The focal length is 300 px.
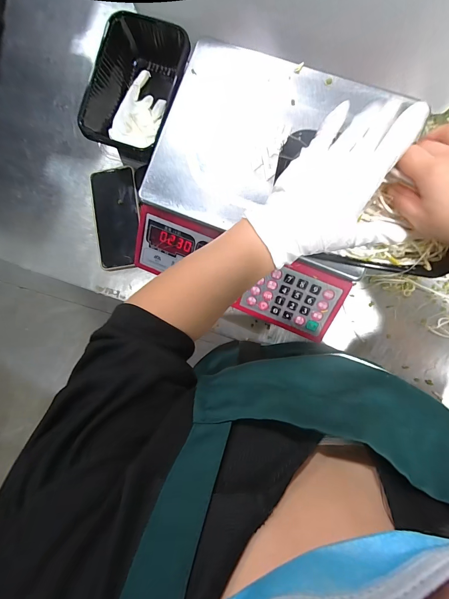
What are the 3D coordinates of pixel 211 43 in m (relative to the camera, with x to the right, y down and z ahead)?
(-0.016, -0.319, 0.373)

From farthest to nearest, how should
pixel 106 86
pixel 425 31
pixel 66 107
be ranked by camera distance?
pixel 66 107 → pixel 106 86 → pixel 425 31

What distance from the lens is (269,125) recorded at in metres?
0.36

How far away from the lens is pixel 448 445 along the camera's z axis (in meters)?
0.20

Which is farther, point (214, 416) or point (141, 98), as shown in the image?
point (141, 98)

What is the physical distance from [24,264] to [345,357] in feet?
1.64

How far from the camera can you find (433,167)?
22.2cm

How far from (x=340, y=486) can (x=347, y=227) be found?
0.20 metres

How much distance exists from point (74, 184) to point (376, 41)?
1.538ft

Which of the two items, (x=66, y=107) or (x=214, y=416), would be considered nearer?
(x=214, y=416)

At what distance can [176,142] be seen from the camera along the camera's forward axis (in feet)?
1.22

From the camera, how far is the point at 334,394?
0.730 feet

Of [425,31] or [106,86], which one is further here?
[106,86]

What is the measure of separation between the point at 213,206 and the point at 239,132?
97 mm

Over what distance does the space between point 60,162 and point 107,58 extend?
6.72 inches

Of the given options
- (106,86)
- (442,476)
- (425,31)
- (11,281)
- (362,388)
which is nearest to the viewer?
(442,476)

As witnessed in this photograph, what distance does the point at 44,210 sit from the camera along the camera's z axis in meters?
0.50

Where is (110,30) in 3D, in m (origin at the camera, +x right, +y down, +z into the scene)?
(-0.160, -0.379, 0.423)

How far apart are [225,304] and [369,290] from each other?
279 mm

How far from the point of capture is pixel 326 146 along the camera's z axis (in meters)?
0.26

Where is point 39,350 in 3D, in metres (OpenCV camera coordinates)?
(-0.816, 0.224, 1.318)

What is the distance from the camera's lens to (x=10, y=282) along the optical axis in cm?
121.2

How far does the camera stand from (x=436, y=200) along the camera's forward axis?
0.734ft
